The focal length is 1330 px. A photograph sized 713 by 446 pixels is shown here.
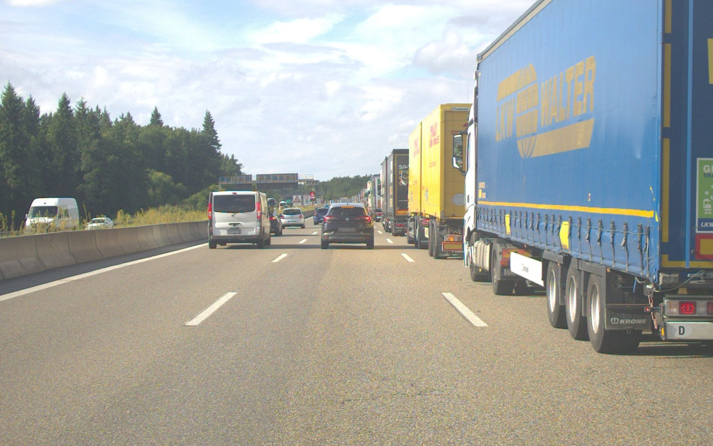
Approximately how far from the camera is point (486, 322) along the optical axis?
16862 millimetres

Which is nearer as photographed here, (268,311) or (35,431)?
(35,431)

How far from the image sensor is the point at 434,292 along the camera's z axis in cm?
2236

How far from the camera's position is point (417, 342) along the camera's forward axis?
14670 millimetres

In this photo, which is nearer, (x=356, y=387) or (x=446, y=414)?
(x=446, y=414)

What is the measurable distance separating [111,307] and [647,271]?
33.7ft

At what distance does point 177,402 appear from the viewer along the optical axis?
1015cm

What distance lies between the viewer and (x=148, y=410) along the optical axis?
9879 millimetres

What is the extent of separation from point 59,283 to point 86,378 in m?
14.0

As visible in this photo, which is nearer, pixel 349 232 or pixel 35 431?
pixel 35 431

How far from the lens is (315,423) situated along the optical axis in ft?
30.0

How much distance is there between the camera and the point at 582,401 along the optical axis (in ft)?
33.7

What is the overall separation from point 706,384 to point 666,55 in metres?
2.67

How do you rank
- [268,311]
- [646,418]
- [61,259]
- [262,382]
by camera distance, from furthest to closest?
[61,259], [268,311], [262,382], [646,418]

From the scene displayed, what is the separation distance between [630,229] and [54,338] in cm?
687

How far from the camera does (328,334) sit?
604 inches

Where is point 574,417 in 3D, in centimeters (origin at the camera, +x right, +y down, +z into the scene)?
(155, 137, 946)

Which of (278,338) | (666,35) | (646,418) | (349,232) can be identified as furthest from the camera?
(349,232)

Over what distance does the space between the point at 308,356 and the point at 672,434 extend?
16.5 ft

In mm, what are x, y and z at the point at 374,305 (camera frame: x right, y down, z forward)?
(264, 1207, 19602)

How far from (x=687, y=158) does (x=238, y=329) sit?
7.07m

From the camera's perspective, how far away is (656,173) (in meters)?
10.6

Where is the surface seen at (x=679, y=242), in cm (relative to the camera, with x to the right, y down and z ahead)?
(250, 15, 1029)
